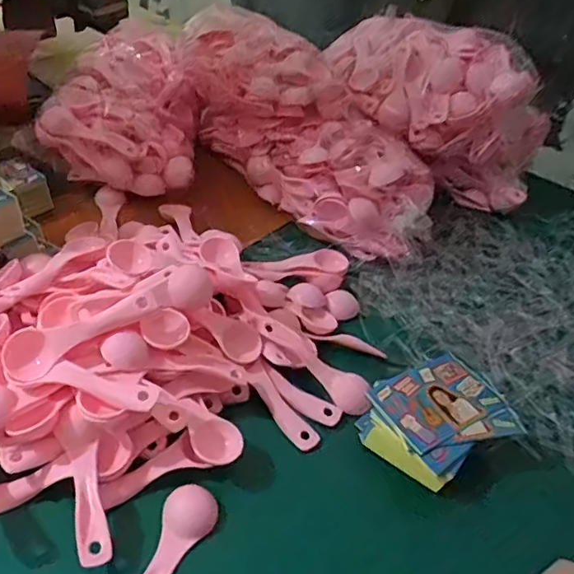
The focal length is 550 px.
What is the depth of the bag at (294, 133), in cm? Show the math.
Edges: (186, 22), (411, 236)
True size ≈ 36.4 cm
Apparent size = sqrt((411 - 186)^2 + (236 - 22)^2) = 311 px
Depth = focal length * true size / apparent size = 550 * 36.4 / 311 = 64.4 cm
